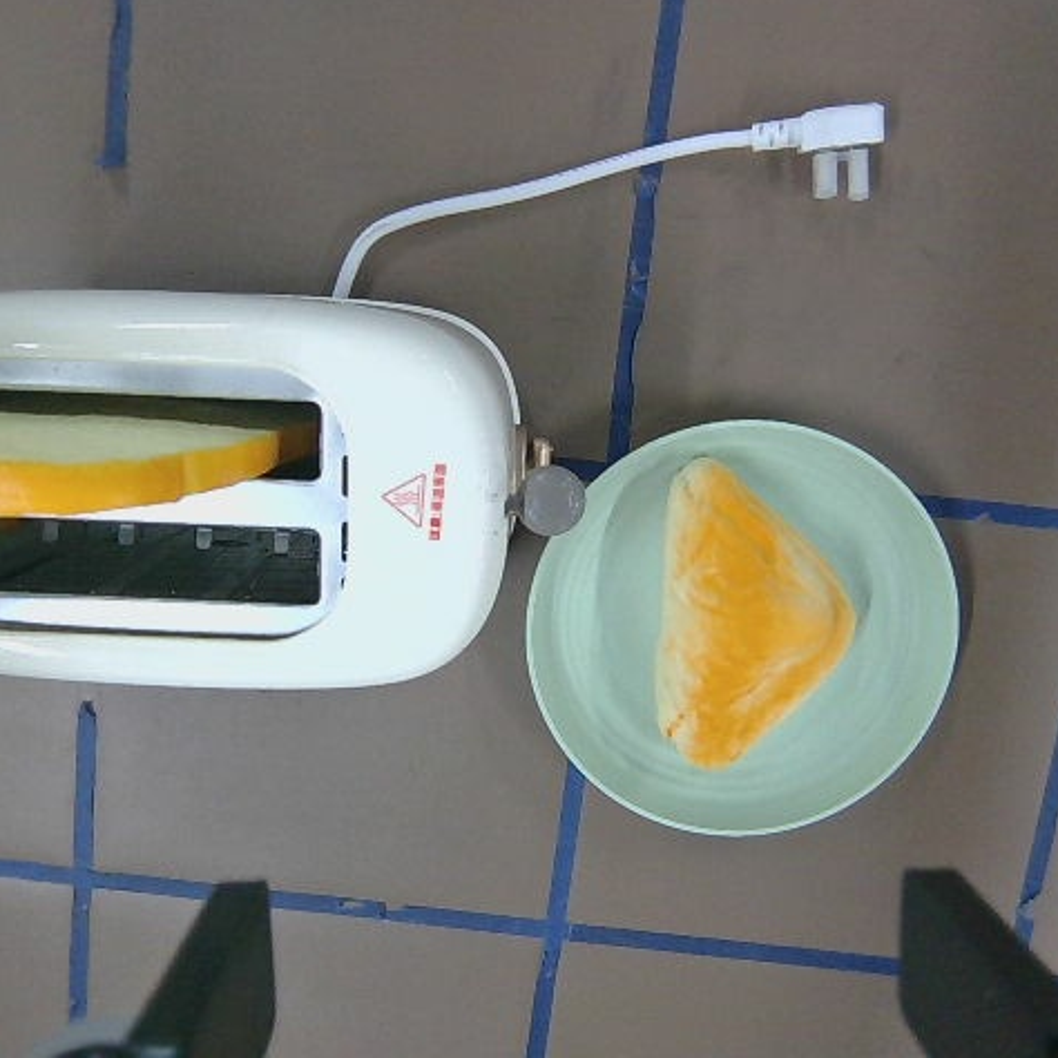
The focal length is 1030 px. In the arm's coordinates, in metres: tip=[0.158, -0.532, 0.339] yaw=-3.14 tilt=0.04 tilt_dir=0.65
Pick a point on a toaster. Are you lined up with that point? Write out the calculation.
Toaster: at (431, 565)
Spot straight below the gripper: (552, 568)
Error right in the image ≈ -0.041 m
Error up in the image ≈ 0.024 m
Image right, in the arm's axes = (cos(yaw), sin(yaw)) = (cos(-3.14), sin(-3.14)) = (-1.000, -0.002)
Image up, in the arm's axes = (-sin(yaw), cos(yaw)) = (0.002, -1.000)
Move = error right × image right + error up × image up = -0.041 × (-1.000, -0.002) + 0.024 × (0.002, -1.000) = (0.041, -0.024) m
Goal = tip + move = (0.158, -0.532) + (0.041, -0.024) = (0.199, -0.556) m
Length of the move = √(0.041² + (-0.024)²) = 0.048 m
Lined up (within 0.02 m)? 0.048 ≥ 0.02, so no
